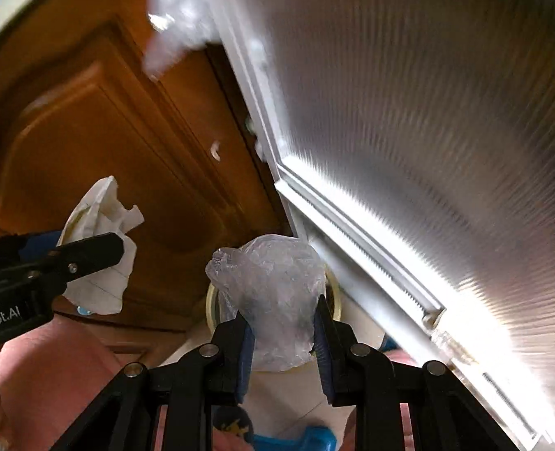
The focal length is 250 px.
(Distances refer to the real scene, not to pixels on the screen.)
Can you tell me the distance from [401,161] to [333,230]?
13.1 cm

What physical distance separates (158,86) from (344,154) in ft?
0.552

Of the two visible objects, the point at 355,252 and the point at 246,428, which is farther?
the point at 246,428

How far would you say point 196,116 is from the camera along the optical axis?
9.13 inches

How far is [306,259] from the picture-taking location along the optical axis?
12.6 cm

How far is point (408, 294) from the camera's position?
8.26 inches

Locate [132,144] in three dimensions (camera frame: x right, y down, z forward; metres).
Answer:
(-0.138, -0.079, 0.205)

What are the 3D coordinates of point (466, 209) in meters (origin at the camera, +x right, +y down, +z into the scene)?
(0.102, -0.010, 0.110)

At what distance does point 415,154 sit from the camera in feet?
0.392

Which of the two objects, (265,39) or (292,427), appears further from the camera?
(292,427)

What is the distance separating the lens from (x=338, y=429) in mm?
442

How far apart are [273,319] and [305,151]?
0.557ft

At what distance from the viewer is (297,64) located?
0.139 metres

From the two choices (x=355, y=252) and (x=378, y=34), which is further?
(x=355, y=252)

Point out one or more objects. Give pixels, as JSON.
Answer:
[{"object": "round bin", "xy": [335, 296]}, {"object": "paper bag", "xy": [108, 287]}]

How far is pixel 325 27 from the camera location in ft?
0.312

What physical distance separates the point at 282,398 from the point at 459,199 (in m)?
0.584

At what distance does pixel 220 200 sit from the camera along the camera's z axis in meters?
0.361
